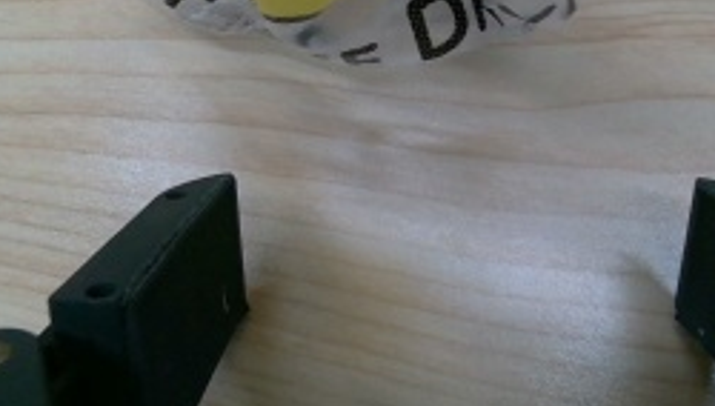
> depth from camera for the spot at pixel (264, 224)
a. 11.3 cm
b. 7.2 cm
a. 11.3 cm
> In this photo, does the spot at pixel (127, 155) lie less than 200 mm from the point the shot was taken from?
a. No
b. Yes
b. Yes
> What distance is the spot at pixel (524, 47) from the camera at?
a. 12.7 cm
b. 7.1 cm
a. 12.7 cm
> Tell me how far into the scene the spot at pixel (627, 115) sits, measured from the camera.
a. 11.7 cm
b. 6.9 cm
a. 11.7 cm
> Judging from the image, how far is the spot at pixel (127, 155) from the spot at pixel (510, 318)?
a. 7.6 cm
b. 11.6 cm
a. 7.6 cm
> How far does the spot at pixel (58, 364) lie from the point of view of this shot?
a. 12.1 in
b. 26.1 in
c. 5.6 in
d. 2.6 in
d. 2.6 in
